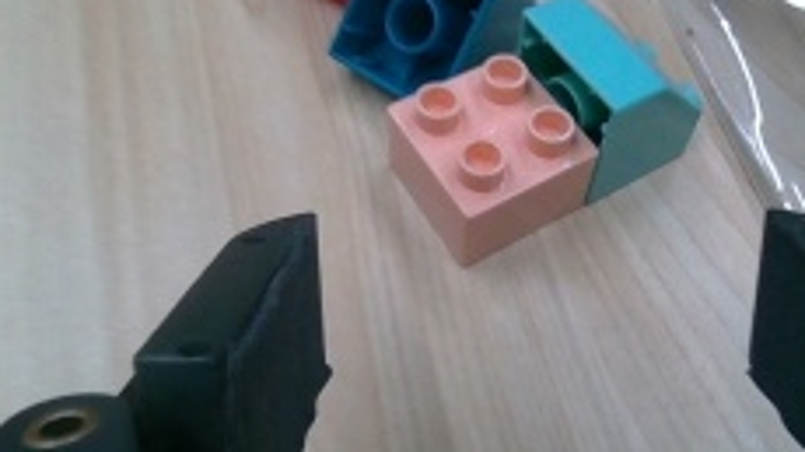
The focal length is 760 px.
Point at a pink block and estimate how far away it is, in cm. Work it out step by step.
Position in the image: (495, 155)
Edges: (411, 195), (565, 112)
Span in pixels = √((565 - 411)² + (195 - 112)²) = 175 px
Physical span ≈ 3.6 cm
Distance from the camera = focal length × physical span / span in pixels = 760 × 3.6 / 175 = 15.6 cm
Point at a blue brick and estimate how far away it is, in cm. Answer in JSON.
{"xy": [432, 19], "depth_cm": 17.2}
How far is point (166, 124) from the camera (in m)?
0.173
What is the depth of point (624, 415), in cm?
14.2
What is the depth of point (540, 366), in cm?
14.6
